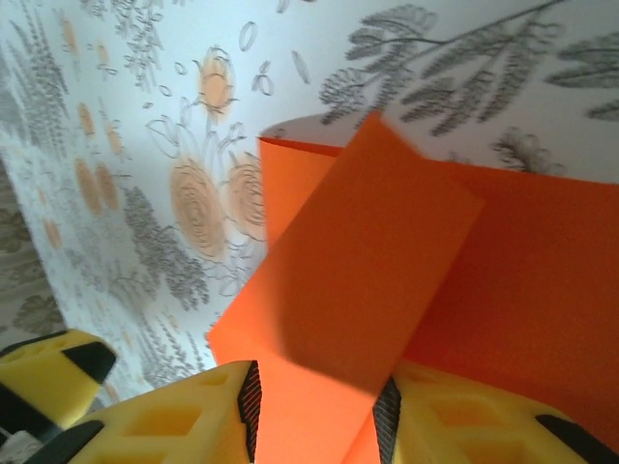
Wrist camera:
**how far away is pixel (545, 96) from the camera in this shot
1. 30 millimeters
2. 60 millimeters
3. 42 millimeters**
2.

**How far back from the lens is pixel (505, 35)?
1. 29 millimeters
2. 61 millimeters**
2.

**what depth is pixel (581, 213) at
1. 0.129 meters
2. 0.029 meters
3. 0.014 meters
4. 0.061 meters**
4.

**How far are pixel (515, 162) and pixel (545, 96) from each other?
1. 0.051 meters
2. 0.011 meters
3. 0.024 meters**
2.

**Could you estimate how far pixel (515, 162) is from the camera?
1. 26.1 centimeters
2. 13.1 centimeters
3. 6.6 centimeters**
3.

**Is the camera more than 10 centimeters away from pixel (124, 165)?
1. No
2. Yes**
2.

